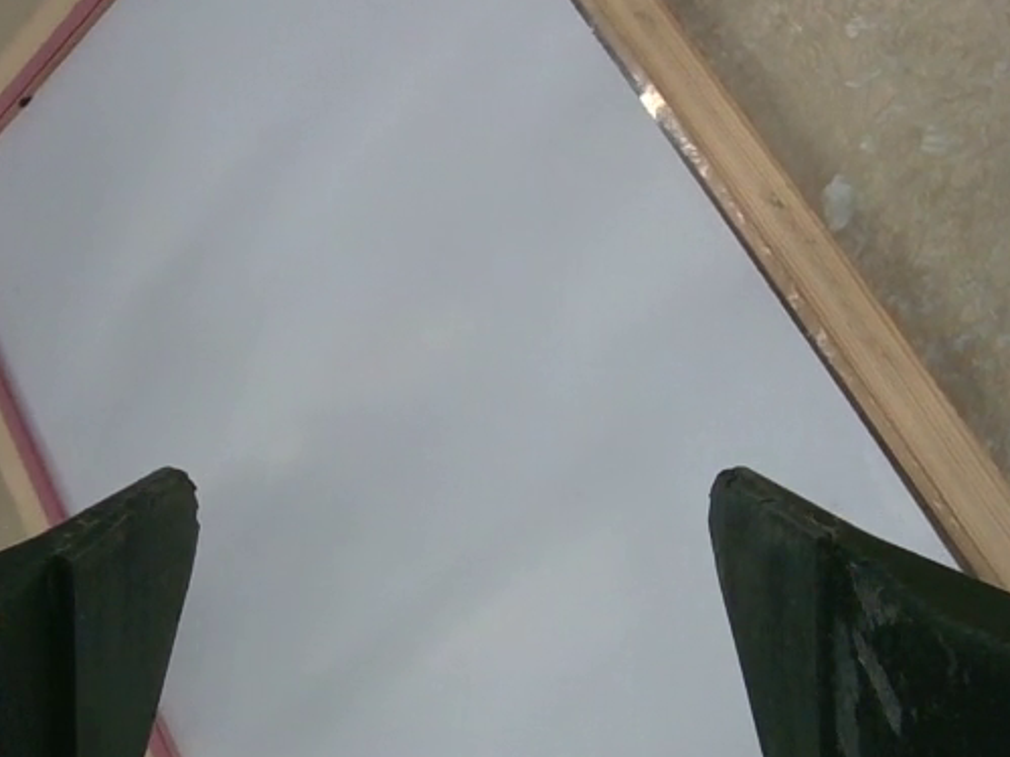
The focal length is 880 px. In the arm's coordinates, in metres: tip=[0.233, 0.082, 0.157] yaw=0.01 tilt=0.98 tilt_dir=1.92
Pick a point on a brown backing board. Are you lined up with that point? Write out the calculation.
Brown backing board: pixel (972, 505)
Where the gripper would land if lowered straight down: (667, 443)
Gap right in the image: about 0.086 m
Gap up in the image: about -0.014 m
Image right, in the arm's axes = (cos(yaw), sin(yaw)) = (cos(0.01), sin(0.01)) = (1.000, 0.010)
Image up, in the arm's axes = (-sin(yaw), cos(yaw)) = (-0.010, 1.000)
Move = gap right * image right + gap up * image up = 0.086 * (1.000, 0.010) + (-0.014) * (-0.010, 1.000) = (0.086, -0.013) m
Target = tip + move = (0.233, 0.082) + (0.086, -0.013) = (0.319, 0.069) m
Length of the move = sqrt(0.086^2 + (-0.013)^2) = 0.087 m
Lined up (within 0.02 m)? 0.087 >= 0.02, so no
